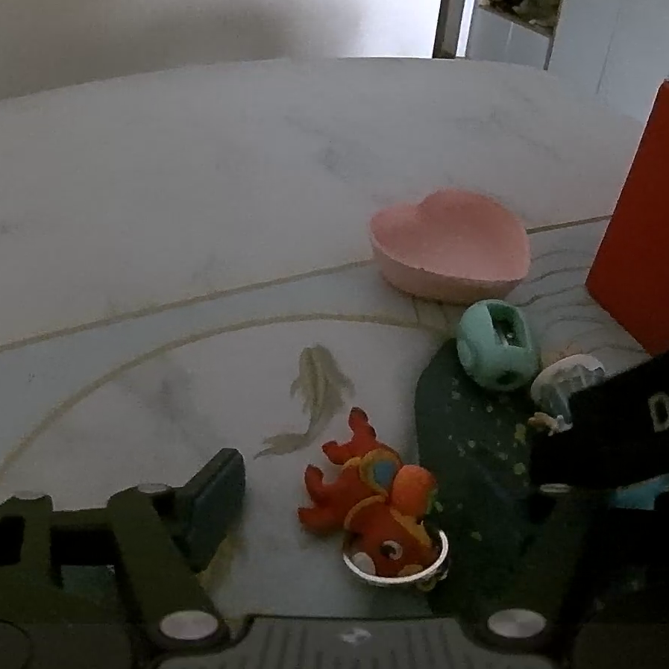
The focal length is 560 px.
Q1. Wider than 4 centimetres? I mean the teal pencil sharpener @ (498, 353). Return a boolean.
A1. False

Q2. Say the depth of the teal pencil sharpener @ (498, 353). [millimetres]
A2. About 189 millimetres.

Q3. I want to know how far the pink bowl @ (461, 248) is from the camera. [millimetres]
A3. About 239 millimetres.

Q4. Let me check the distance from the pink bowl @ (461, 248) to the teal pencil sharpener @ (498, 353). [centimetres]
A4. About 7 centimetres.

